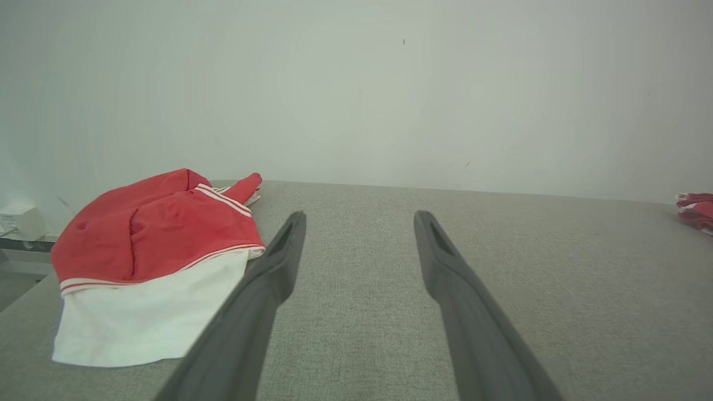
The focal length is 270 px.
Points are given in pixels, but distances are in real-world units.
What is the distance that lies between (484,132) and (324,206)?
43.7cm

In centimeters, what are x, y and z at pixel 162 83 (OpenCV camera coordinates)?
(-42.5, -28.1, 56.1)

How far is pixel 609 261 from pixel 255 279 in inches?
15.92

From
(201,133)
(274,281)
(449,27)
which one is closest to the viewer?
(274,281)

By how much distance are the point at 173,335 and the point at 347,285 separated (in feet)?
0.478

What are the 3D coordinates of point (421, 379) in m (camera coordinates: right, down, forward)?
(0.044, 0.119, 0.191)

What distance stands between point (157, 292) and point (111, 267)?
61 millimetres

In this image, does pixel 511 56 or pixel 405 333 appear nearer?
pixel 405 333

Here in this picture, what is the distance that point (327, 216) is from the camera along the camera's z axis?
14.38 inches

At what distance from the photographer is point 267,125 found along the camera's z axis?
0.601m

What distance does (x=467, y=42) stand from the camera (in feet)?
1.738

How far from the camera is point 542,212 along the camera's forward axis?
41.8cm

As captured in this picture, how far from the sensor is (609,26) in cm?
51.5

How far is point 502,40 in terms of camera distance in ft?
1.734

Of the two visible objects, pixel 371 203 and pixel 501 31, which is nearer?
pixel 371 203

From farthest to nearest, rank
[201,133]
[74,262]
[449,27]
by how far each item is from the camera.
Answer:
[201,133] > [449,27] > [74,262]

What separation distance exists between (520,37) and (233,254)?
2.133 feet

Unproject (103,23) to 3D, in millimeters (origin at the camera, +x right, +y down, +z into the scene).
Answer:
(-524, -389, 509)

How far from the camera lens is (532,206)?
1.430 ft

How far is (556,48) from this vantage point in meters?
0.535

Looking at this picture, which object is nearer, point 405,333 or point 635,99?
point 405,333

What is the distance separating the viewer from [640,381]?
0.194 meters

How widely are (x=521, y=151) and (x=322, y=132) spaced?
466 millimetres
